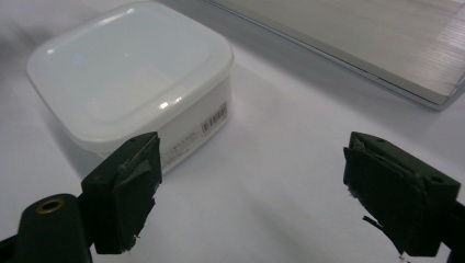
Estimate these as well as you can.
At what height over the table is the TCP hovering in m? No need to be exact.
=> 0.06 m.
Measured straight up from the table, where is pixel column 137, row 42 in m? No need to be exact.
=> 0.06 m.
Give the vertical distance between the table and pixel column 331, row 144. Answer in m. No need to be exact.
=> 0.00 m.
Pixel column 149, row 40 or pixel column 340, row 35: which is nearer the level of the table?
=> Pixel column 340, row 35.
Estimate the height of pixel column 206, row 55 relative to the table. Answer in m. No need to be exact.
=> 0.06 m.
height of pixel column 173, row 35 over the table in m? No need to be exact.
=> 0.06 m.
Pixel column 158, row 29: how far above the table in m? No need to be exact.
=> 0.06 m.
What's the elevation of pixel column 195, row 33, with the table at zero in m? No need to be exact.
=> 0.06 m.
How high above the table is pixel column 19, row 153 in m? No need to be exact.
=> 0.00 m.
